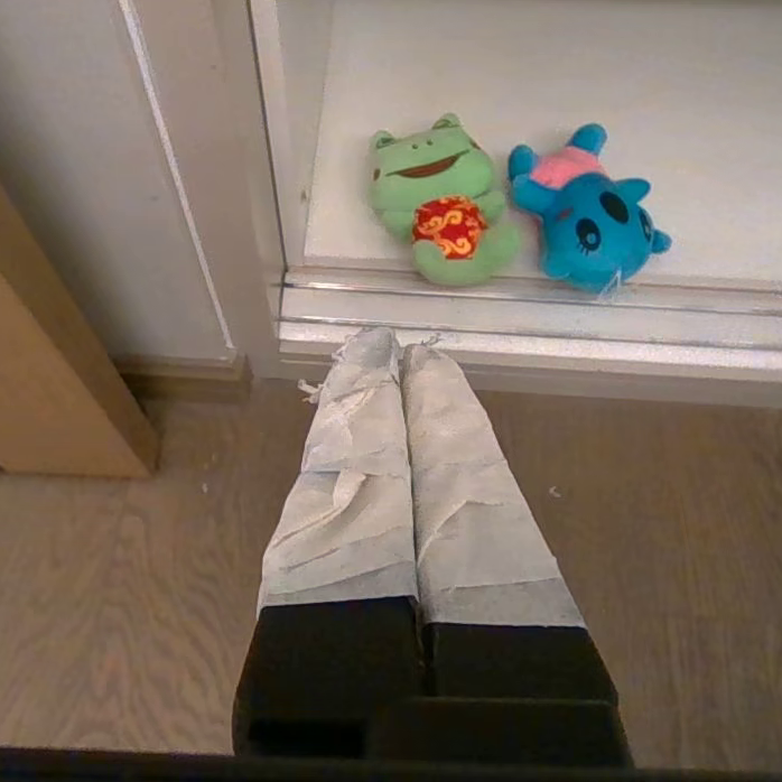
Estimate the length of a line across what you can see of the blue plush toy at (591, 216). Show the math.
Real size ~ 15.4 cm
Endpoints: (563, 148), (619, 283)
Apparent size = sqrt((619 - 563)**2 + (283 - 148)**2) = 146 px
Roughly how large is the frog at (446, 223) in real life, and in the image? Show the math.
Real size ~ 16.6 cm
Endpoints: (413, 135), (470, 284)
Apparent size = sqrt((470 - 413)**2 + (284 - 135)**2) = 160 px
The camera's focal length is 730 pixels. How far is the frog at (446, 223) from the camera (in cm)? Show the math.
Distance = focal length * real size / apparent size = 730 * 16.6 / 160 = 75.7 cm
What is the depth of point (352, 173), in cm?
82.6
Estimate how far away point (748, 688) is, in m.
0.66
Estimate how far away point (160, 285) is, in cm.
62.0
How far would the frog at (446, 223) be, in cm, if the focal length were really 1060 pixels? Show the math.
Distance = focal length * real size / apparent size = 1060 * 16.6 / 160 = 110.0 cm
